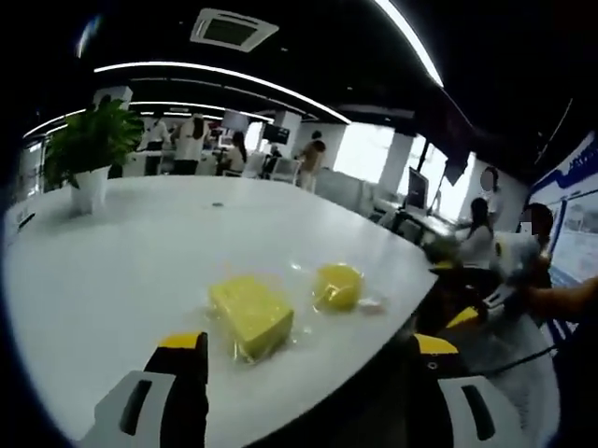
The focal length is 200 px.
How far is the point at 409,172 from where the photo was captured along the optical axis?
859 mm

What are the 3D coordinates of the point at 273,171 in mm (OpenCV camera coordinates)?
(-603, -1222, 3130)

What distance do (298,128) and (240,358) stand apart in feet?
23.889

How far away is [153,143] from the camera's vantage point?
8.343 ft

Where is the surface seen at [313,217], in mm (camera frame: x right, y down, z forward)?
(16, -97, 729)

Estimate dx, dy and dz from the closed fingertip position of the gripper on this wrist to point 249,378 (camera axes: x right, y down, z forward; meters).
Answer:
(-0.057, 0.085, 0.036)

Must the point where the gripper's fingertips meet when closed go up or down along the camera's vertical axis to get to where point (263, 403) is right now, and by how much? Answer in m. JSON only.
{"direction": "down", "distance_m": 0.100}

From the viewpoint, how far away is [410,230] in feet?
6.378

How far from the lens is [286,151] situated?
6.313 meters

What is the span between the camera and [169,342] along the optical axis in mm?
80

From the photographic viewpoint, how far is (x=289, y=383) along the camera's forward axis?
168 mm

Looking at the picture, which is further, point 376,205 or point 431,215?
point 376,205

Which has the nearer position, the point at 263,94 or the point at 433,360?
the point at 433,360

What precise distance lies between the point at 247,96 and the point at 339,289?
6455mm

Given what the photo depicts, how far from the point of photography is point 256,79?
294.3 centimetres

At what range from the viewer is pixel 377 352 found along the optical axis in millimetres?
232

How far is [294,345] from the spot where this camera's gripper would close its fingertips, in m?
0.118

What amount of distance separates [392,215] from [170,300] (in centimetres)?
224.9

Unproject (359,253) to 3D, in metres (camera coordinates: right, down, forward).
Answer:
(0.137, 0.026, 0.532)

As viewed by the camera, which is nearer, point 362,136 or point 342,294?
point 342,294

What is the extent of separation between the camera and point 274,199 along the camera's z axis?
0.831 m

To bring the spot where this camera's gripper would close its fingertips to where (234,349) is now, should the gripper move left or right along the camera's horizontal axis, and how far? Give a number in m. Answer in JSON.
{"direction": "left", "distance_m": 0.078}

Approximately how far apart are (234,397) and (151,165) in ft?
11.281

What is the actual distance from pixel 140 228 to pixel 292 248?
14.68 inches

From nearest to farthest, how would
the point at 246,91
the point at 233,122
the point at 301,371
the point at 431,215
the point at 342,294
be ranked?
the point at 301,371 < the point at 342,294 < the point at 431,215 < the point at 233,122 < the point at 246,91

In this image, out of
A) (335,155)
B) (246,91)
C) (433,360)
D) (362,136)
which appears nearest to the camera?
(433,360)

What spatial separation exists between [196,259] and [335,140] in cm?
628.5
